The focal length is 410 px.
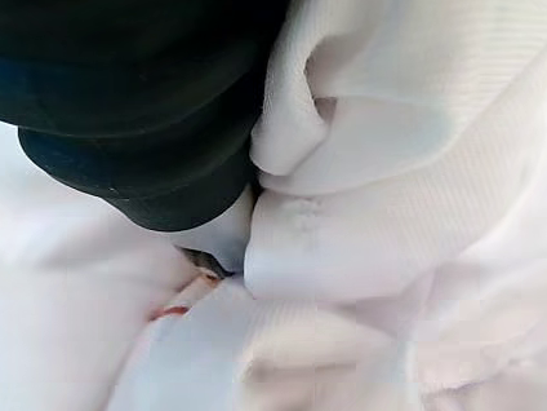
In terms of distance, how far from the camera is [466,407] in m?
0.085

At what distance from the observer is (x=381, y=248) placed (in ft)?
0.230

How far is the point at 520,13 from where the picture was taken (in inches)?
2.39

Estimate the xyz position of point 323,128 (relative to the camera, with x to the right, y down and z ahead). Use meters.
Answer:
(0.008, -0.012, 0.062)

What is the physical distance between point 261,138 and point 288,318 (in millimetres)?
35

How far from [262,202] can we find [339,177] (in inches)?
0.68

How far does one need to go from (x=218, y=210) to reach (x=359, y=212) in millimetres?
25

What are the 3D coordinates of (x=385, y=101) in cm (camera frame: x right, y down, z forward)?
(1.7, -1.6, 6.1)

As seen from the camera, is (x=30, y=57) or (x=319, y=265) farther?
(x=319, y=265)

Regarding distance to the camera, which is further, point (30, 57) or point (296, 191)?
point (296, 191)

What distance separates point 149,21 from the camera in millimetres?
47

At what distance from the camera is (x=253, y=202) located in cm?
7.7

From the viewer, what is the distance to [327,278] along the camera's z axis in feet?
0.242

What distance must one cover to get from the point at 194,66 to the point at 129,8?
0.011 meters

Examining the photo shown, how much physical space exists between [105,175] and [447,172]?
0.052m

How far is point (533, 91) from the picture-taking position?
0.066 meters

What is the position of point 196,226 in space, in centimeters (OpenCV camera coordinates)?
(-1.4, 0.4, 7.5)

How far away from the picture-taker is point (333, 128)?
6.3cm

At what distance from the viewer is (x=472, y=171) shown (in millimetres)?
64
